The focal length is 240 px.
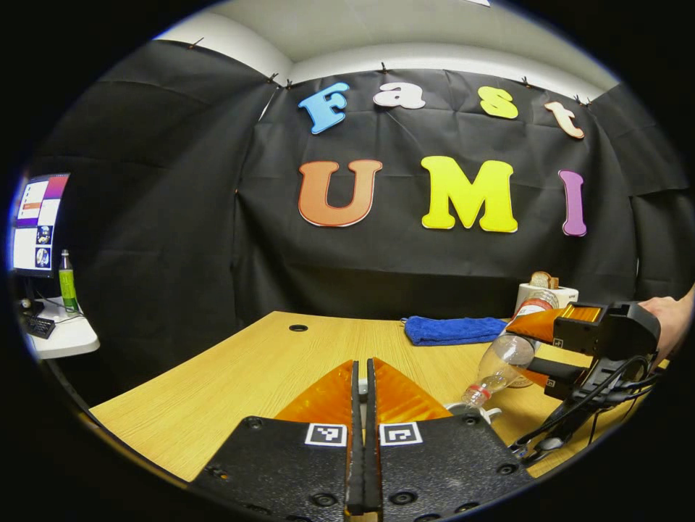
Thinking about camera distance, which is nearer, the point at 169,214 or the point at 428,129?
the point at 169,214

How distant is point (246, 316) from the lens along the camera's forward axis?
0.794m

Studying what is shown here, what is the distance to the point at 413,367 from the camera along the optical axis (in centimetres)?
39.3

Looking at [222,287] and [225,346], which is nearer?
[225,346]

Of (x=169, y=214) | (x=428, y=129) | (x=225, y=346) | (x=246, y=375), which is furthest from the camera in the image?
(x=428, y=129)

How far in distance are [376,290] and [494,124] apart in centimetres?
90.0

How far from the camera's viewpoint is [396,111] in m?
0.752

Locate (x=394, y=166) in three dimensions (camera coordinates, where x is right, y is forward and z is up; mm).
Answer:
(164, 754, 386)

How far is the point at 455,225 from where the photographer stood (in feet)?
2.253

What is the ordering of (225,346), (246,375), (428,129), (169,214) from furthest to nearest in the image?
1. (428,129)
2. (169,214)
3. (225,346)
4. (246,375)

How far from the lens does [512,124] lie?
0.617m

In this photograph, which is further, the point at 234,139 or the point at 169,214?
the point at 234,139

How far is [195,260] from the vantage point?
2.124ft

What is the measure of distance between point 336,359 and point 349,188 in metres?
0.628

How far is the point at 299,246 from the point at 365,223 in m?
0.243

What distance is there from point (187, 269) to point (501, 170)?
1137mm

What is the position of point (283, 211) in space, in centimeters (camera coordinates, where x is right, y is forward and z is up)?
(-23.6, 80.7, 20.6)

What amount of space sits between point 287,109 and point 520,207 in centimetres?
111.6

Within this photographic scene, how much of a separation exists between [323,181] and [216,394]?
79.5cm

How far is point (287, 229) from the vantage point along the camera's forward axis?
0.797m

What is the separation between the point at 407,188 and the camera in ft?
2.405

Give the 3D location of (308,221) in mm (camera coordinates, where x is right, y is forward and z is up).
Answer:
(-137, 792, 157)

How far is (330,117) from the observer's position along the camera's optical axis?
32.90 inches
